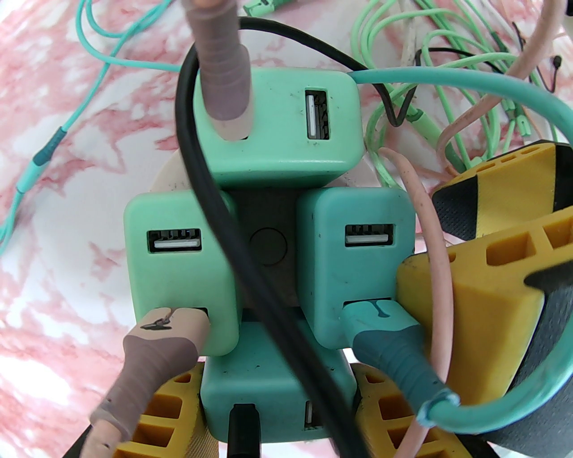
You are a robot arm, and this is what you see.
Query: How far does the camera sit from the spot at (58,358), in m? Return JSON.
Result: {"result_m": 0.136}
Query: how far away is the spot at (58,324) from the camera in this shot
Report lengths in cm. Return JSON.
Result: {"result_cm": 13.4}
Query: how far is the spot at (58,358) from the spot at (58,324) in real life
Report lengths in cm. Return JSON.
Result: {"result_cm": 2.7}
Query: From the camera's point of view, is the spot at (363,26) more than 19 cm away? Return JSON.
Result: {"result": false}
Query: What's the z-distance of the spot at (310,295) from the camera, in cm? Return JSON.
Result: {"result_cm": 7.8}
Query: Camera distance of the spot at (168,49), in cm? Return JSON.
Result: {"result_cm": 12.5}
